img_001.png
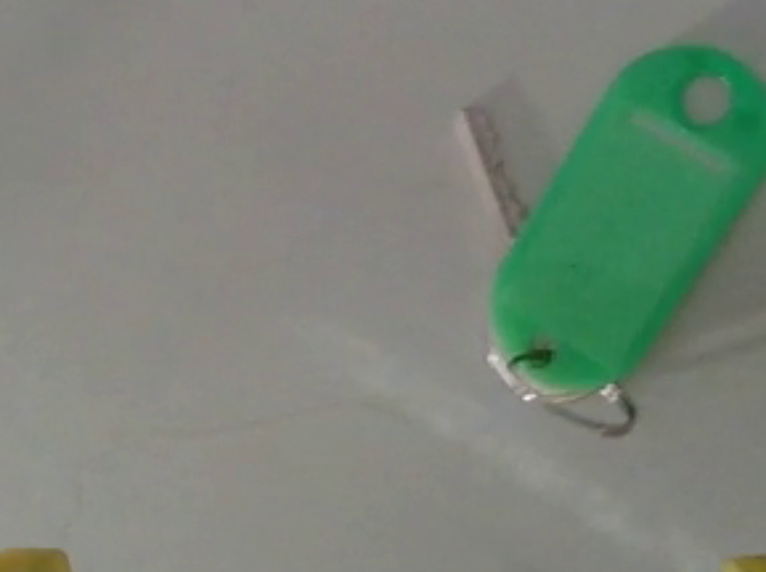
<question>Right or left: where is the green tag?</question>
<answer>right</answer>
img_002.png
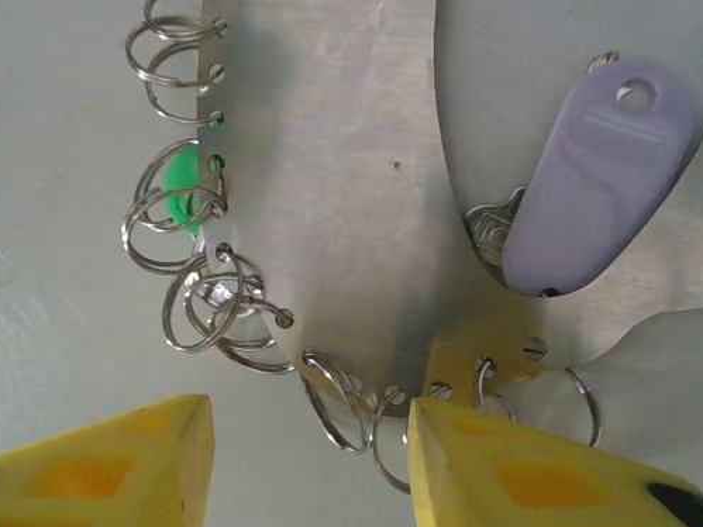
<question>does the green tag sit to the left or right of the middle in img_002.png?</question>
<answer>left</answer>
